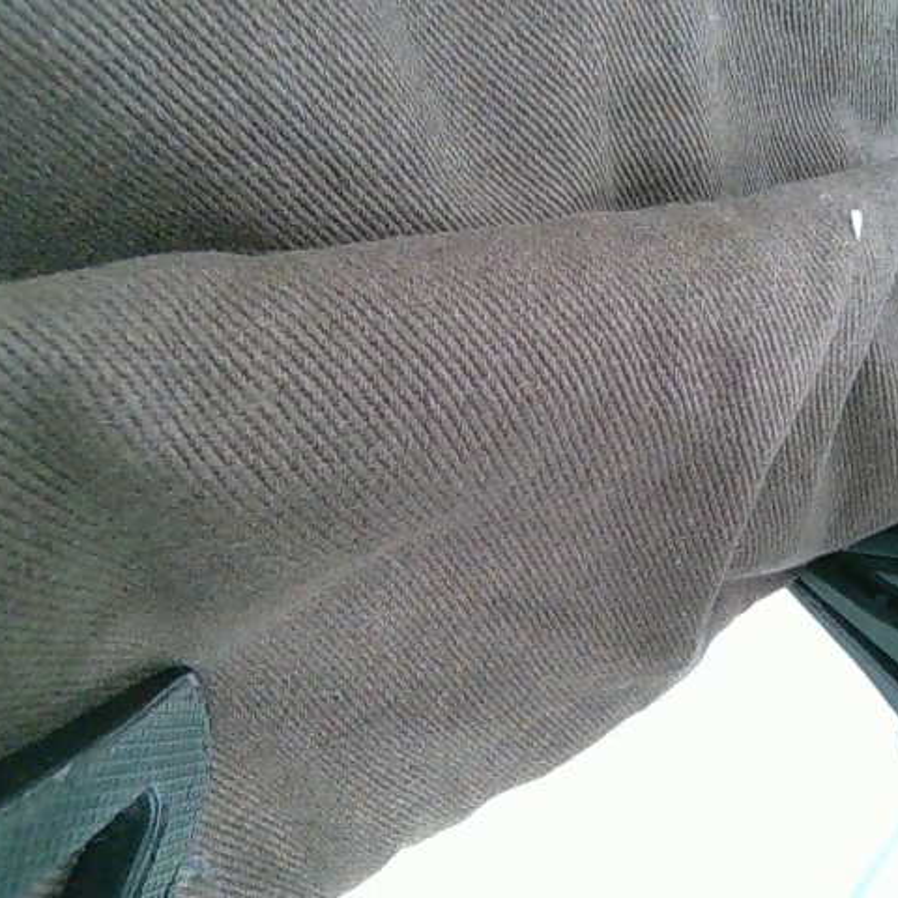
distance from fingertips to the brown cloth at (485, 356) (millimeters) ... 47
